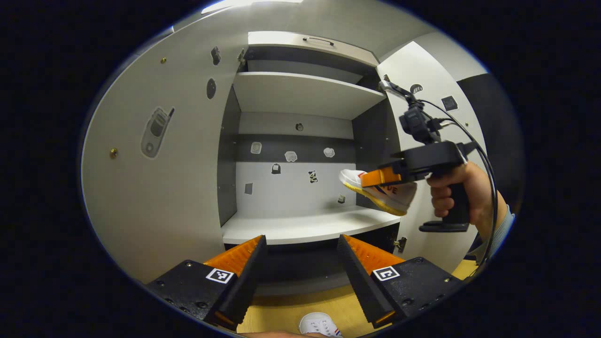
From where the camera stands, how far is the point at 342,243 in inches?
5.03

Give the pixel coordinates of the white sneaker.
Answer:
(381, 190)

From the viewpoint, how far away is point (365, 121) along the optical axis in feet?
1.714

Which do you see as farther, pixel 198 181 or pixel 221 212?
pixel 221 212

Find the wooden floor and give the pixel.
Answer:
(286,310)

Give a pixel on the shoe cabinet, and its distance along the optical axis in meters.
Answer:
(305, 96), 0.441 meters

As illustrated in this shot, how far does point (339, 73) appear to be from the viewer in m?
0.471

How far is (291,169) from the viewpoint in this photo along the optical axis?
0.551 m

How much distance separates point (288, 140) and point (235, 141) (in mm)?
194

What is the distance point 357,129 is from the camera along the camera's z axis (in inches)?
22.90

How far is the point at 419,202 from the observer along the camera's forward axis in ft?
0.906

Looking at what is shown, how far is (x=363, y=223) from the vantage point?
34.1 cm

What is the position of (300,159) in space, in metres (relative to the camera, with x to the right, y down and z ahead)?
(0.000, -0.049, 0.559)

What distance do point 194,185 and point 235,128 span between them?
0.376m

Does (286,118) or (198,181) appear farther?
(286,118)

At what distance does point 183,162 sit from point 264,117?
1.553 ft

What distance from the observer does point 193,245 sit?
126 millimetres

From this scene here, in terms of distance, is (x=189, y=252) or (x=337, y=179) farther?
(x=337, y=179)

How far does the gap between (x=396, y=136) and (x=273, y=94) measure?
16.12 inches

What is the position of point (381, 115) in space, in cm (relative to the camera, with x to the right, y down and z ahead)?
(27.5, -21.5, 42.0)
